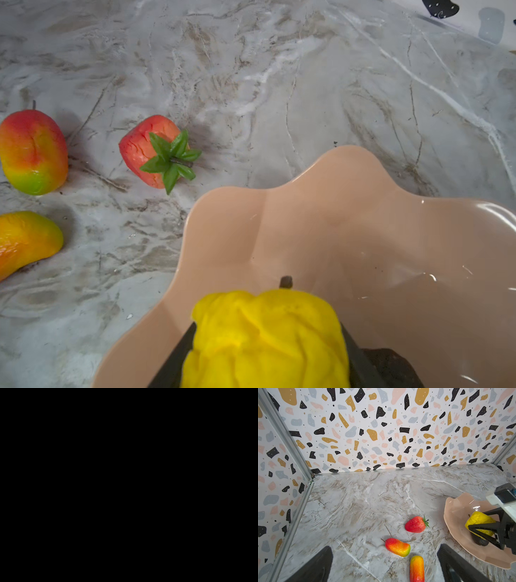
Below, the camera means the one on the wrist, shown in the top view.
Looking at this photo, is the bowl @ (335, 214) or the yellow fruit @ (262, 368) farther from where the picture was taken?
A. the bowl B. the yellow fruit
A
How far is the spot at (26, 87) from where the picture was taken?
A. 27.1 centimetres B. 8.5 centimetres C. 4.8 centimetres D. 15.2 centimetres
A
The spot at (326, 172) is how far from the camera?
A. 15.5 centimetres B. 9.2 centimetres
A
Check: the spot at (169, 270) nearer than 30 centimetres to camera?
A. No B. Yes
B
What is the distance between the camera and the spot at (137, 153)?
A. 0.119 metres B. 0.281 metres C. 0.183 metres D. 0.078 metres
C
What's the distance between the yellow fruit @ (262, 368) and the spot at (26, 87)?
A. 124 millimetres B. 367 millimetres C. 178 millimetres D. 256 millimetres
B
